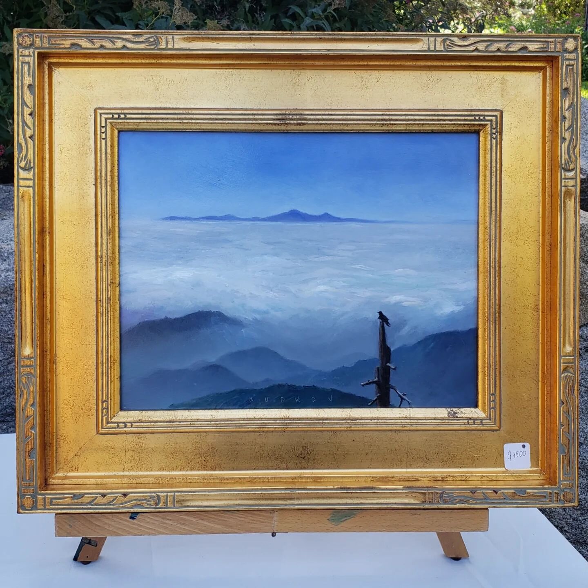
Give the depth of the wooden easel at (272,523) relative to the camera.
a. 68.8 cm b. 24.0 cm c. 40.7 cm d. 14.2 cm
a.
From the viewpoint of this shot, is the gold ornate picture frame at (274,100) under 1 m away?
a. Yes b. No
a.
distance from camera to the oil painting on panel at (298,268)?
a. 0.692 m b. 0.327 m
a.
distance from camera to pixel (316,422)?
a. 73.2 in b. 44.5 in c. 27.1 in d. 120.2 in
c.
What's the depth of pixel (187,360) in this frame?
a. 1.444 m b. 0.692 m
b.
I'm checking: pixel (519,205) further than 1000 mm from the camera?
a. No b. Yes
a.
